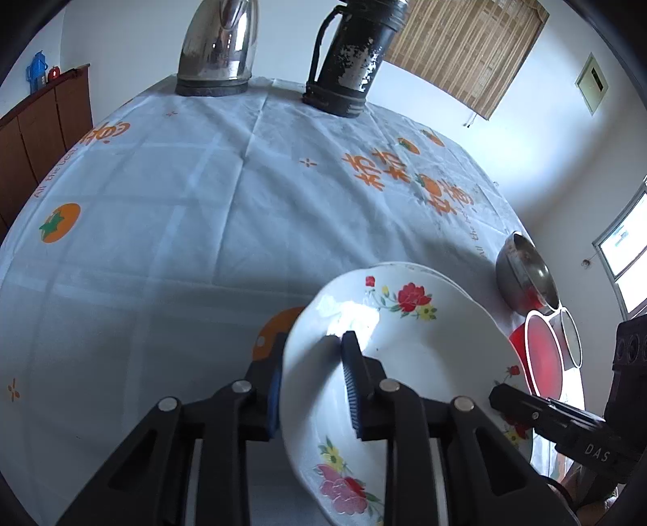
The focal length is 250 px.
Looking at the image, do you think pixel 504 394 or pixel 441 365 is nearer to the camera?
pixel 504 394

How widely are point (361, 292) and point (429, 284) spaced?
58mm

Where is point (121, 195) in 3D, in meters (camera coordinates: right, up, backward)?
(-0.190, 0.080, -0.177)

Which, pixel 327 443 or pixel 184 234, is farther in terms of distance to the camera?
pixel 184 234

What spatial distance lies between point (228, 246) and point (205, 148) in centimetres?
15.6

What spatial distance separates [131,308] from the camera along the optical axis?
0.13m

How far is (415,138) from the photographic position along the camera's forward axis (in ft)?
1.63

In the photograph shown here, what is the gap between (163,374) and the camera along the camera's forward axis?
121mm

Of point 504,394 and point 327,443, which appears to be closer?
point 327,443

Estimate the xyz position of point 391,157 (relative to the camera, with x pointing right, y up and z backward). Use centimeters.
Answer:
(12.7, 20.2, -37.0)

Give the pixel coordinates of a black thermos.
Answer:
[348,57]

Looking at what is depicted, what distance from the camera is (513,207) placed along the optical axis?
218.2cm

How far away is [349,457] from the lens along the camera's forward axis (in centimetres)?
9.6

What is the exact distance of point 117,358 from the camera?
4.47 inches

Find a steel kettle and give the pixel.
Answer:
[218,45]

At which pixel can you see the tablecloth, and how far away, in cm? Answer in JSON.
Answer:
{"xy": [202, 202], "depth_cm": 20.1}

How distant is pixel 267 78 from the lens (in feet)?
1.59

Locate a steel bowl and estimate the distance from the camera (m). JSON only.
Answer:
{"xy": [526, 275], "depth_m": 0.214}

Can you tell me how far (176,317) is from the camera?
14.3 cm

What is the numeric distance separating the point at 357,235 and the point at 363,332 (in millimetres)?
113

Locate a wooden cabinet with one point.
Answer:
(41, 121)

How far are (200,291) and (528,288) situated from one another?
337 millimetres
